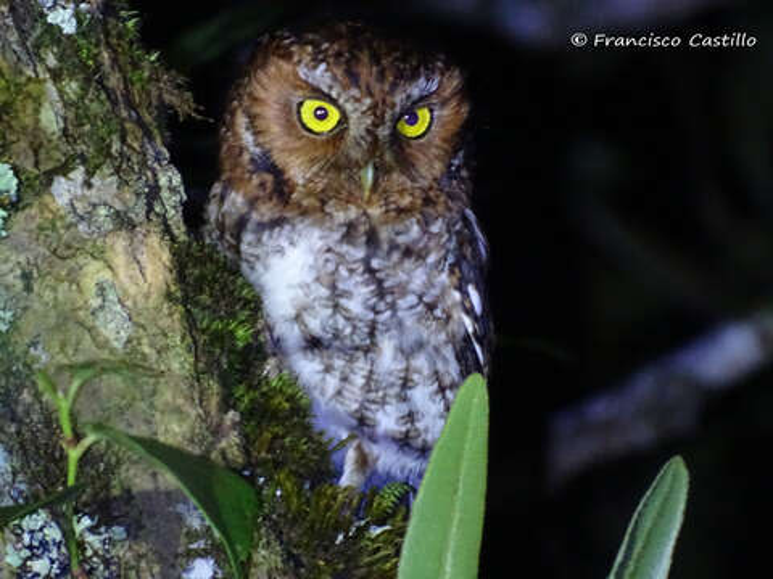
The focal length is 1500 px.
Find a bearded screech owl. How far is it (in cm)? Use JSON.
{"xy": [359, 234], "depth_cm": 50.0}
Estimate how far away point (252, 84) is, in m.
0.498
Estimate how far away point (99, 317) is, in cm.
36.8
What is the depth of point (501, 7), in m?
0.691
